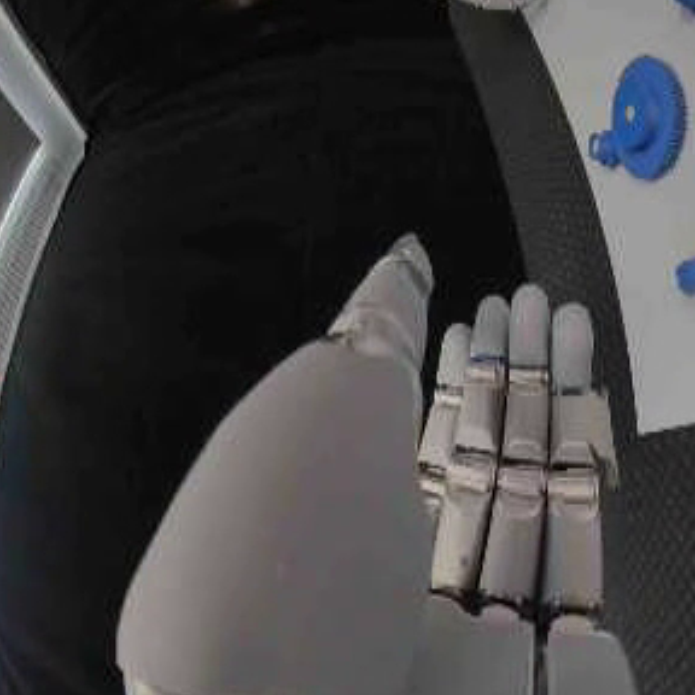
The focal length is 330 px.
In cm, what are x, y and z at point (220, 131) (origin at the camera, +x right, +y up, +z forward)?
(-50.1, 69.8, 118.7)

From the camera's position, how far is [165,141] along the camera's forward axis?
1.287 meters

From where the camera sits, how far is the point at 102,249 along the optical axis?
1.127 m

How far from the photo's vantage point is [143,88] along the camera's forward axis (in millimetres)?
1490

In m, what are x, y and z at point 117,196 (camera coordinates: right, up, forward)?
(-1.021, 0.565, 1.239)

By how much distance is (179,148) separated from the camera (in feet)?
4.027

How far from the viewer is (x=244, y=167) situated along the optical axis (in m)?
1.056

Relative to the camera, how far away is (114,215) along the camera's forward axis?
1187 millimetres

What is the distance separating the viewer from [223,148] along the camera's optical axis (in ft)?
3.729

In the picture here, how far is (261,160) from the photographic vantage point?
41.17 inches

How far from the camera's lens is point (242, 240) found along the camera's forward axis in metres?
0.933

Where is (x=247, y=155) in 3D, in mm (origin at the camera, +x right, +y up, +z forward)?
(-348, 543, 1078)
